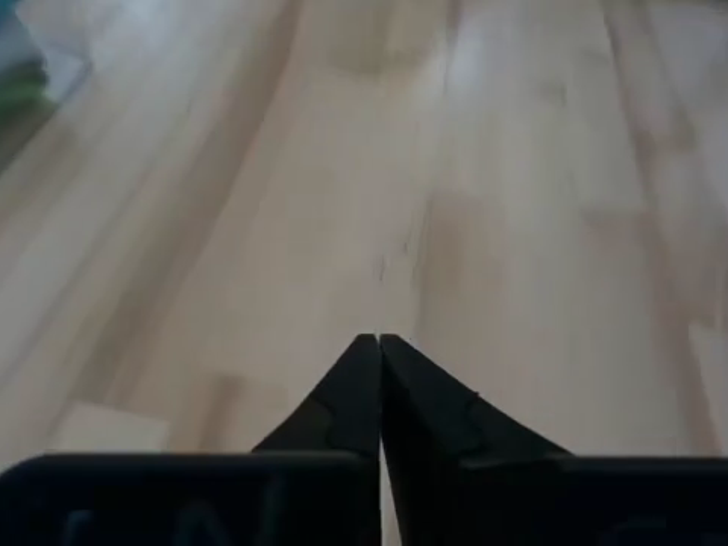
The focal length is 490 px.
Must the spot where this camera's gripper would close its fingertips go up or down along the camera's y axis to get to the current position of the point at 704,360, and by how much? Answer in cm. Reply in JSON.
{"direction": "down", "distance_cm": 2.3}

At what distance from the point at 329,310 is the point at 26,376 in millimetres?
135

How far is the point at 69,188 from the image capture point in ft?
0.861

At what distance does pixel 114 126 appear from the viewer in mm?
297

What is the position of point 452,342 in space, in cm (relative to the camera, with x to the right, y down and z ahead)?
(4.2, 3.3, 23.8)

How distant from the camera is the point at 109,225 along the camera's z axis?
251 millimetres

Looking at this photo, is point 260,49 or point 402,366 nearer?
point 402,366

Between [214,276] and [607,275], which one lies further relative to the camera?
[607,275]

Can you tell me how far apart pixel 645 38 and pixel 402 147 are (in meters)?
0.299

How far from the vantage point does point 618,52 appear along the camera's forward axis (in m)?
0.435

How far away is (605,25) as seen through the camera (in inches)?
18.29

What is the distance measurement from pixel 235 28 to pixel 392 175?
195 mm

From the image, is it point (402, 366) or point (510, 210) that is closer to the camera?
point (402, 366)

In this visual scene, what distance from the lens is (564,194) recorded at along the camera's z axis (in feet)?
1.025

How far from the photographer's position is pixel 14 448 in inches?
7.15

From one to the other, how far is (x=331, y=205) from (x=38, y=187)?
0.162 metres

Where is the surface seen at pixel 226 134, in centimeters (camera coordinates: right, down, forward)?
(-8.7, -8.7, 30.6)

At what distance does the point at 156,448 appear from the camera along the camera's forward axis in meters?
0.190

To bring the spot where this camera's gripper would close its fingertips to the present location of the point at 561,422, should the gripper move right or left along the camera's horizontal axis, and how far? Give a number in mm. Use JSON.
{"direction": "right", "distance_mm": 83}

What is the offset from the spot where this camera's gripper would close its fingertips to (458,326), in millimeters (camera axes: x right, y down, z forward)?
(41, 6, 134)

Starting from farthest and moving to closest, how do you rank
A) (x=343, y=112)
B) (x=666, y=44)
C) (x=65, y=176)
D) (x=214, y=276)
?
(x=666, y=44) > (x=343, y=112) > (x=65, y=176) > (x=214, y=276)

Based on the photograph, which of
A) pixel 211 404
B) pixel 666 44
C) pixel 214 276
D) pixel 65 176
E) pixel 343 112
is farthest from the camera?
pixel 666 44

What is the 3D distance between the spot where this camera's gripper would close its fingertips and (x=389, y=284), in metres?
0.144

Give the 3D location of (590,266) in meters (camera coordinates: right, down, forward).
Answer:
(0.126, -0.004, 0.280)

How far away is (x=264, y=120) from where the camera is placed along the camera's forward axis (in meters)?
0.318

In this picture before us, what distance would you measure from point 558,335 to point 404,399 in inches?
7.62

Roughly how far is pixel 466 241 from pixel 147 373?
0.582ft
